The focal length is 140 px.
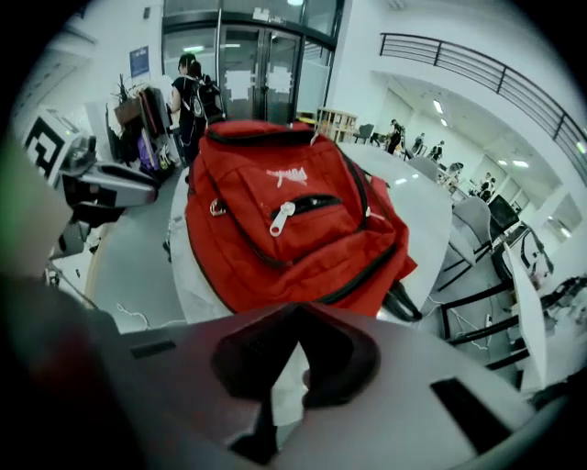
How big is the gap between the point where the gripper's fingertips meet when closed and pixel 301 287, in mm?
51

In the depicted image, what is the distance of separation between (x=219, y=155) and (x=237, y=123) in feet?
0.218

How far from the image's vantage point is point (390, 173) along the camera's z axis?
50.3 cm

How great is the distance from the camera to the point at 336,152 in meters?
0.238

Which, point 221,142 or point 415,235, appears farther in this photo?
point 415,235

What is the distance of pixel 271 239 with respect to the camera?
0.170m

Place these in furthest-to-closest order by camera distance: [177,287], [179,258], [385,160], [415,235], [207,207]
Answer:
[385,160] > [415,235] > [207,207] > [179,258] > [177,287]

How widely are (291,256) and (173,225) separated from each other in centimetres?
24.4

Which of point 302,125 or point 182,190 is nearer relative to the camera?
point 302,125

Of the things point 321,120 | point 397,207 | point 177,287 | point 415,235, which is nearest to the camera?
point 177,287

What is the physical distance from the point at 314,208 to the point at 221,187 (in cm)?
14.5

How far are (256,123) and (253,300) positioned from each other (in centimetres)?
27.4

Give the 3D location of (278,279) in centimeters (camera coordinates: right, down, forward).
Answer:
(-2.3, 5.0, 15.1)

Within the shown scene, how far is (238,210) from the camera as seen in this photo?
0.180 m

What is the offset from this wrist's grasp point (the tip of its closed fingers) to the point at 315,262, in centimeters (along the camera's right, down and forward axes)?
(2.7, -2.0, 5.7)

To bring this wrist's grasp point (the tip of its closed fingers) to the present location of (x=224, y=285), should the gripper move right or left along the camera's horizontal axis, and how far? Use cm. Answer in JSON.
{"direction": "left", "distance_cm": 8.0}

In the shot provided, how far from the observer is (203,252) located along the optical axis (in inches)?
6.38

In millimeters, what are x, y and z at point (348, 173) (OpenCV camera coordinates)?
(92, -113, 235)

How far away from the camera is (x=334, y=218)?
7.84 inches

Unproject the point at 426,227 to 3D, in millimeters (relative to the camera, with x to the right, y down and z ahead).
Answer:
(344, -20, 298)

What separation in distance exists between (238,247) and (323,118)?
2.811 metres

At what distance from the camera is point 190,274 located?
16.9cm

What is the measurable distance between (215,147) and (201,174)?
6.5 centimetres

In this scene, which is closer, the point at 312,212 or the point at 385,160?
the point at 312,212

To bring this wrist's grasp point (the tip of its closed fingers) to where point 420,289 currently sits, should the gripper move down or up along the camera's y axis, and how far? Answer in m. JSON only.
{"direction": "down", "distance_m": 0.042}

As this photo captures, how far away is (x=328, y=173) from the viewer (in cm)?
24.2

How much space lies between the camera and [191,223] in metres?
0.180
